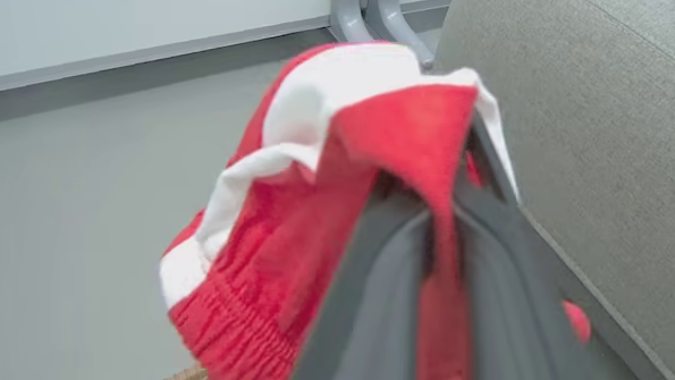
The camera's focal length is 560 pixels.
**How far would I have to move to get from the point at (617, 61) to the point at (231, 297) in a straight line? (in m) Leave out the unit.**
0.387

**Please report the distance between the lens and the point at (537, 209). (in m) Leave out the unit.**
0.515

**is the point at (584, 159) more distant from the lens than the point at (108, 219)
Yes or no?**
no

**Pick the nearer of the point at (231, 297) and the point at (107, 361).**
point at (231, 297)

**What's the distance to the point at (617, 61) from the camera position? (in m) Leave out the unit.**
0.399

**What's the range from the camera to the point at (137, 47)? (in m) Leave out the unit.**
0.734

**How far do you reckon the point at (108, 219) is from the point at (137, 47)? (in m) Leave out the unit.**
0.225

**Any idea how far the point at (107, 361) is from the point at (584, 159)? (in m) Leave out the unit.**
0.456

